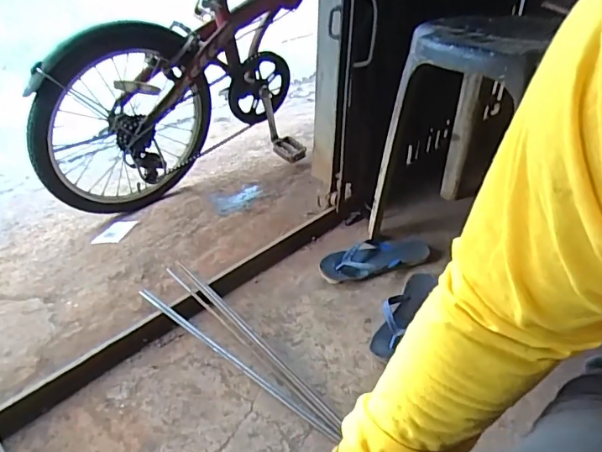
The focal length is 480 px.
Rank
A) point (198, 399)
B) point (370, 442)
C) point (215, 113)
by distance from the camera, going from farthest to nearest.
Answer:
point (215, 113) → point (198, 399) → point (370, 442)

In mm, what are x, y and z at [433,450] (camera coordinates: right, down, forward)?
(104, 177, 383)

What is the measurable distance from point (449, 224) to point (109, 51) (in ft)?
2.77

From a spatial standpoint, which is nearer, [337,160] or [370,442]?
[370,442]

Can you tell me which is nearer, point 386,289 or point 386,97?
point 386,289

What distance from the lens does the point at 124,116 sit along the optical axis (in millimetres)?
1149

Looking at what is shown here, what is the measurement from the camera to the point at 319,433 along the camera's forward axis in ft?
2.15

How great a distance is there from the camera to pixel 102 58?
1.01 m

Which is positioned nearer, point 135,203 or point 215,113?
point 135,203

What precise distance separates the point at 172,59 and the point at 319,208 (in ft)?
1.60

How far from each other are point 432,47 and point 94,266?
0.79 meters

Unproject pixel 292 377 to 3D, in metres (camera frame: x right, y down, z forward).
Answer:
(-0.013, 0.231, 0.728)

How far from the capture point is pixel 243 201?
3.959 feet

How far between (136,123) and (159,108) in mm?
65

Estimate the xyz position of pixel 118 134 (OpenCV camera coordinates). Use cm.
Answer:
(-42.9, -21.4, 110.4)

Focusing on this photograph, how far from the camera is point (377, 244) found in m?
1.00

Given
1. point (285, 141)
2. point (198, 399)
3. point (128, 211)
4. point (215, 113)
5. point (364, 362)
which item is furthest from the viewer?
point (215, 113)

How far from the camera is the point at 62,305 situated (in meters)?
0.89

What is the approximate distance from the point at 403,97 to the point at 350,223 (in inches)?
12.91

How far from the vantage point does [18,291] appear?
957 mm

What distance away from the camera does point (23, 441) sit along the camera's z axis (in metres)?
0.63

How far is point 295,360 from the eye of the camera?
76.0 centimetres

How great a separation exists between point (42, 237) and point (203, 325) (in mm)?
657
